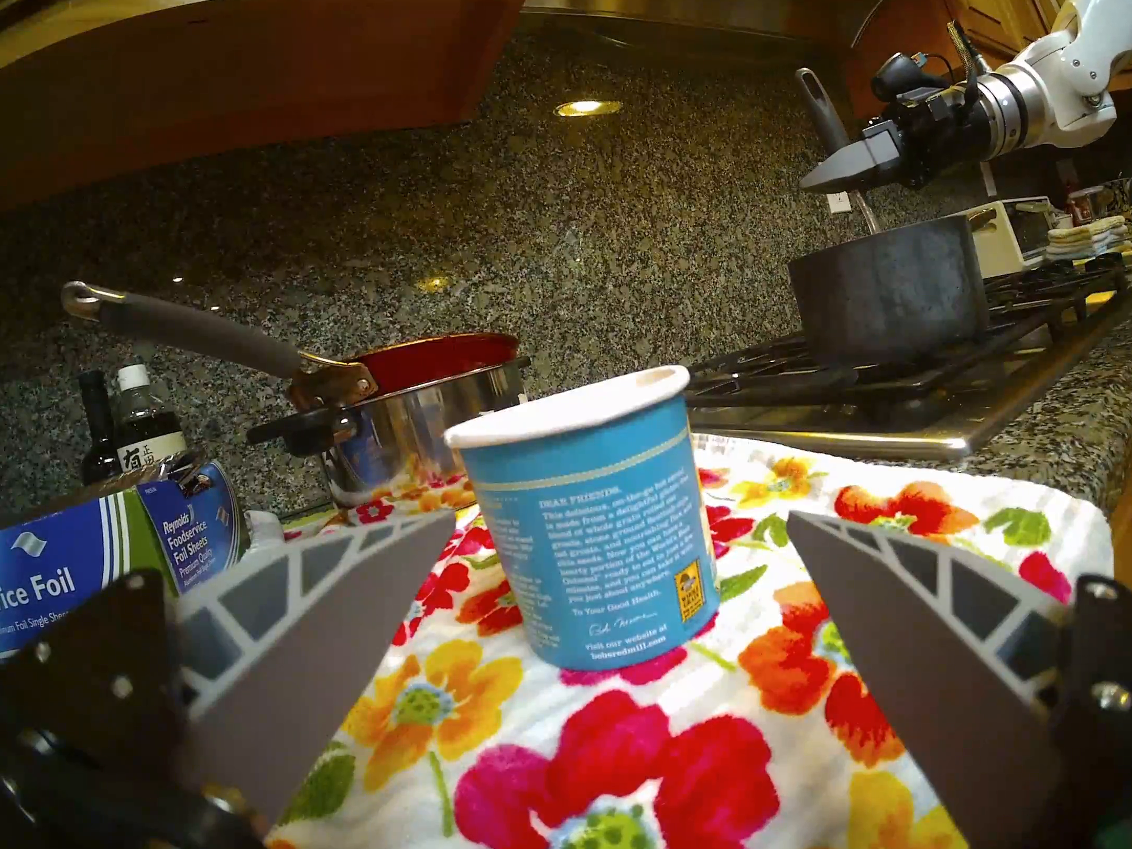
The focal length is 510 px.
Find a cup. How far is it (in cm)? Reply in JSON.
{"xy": [584, 478], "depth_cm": 14.2}
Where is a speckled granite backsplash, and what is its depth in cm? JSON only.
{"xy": [626, 239], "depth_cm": 81.2}
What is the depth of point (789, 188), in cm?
99.4
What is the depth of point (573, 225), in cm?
76.9
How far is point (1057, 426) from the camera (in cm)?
23.9
